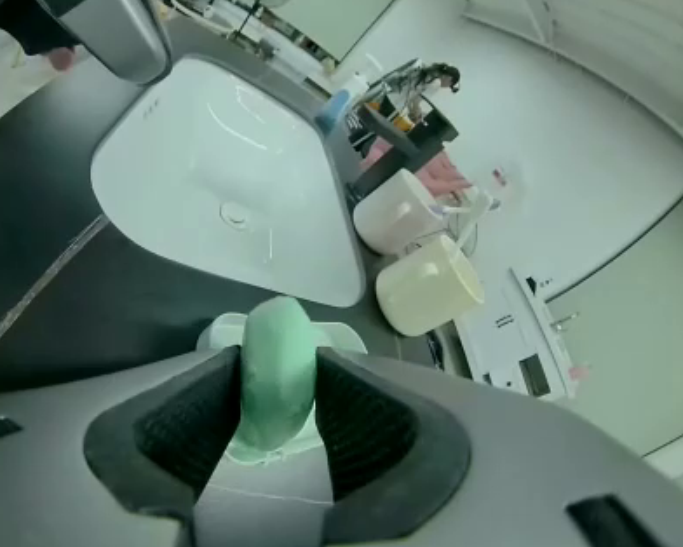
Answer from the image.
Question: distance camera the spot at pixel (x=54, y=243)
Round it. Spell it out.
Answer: Nine centimetres.

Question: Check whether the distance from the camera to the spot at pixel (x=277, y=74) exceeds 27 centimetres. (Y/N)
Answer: Y.

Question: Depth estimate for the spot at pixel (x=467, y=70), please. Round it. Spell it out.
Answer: Two hundred ninety-six centimetres.

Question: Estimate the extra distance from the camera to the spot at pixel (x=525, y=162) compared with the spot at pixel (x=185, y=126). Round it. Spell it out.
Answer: Two hundred nine centimetres.

